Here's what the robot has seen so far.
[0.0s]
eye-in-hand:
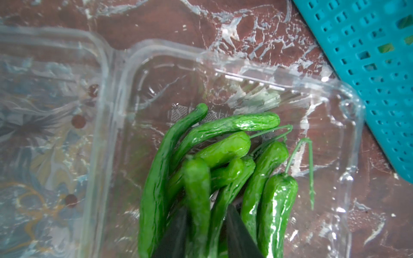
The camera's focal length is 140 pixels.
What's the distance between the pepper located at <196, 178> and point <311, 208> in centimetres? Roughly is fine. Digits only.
13
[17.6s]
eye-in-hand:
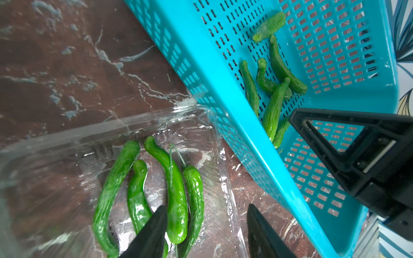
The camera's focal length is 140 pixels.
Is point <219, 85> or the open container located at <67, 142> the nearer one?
point <219, 85>
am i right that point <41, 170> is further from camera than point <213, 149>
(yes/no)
No
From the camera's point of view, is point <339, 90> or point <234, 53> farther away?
point <339, 90>
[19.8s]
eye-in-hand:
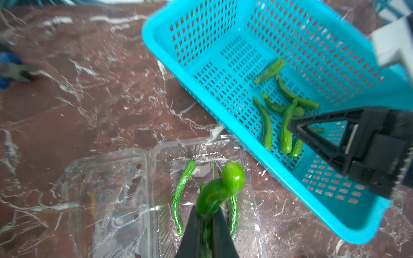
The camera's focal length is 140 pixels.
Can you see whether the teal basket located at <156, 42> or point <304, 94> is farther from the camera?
point <304, 94>
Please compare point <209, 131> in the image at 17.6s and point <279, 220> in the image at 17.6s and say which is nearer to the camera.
point <209, 131> in the image at 17.6s
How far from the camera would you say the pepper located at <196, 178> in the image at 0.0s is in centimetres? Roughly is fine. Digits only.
8
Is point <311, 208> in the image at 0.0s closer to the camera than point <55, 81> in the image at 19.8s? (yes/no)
Yes
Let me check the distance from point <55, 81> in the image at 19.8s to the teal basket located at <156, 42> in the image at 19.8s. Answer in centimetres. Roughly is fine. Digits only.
22
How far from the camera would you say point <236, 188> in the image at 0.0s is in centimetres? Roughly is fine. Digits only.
10
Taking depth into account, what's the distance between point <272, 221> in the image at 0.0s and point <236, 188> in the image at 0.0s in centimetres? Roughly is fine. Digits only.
3
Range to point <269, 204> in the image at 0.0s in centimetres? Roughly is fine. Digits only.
10
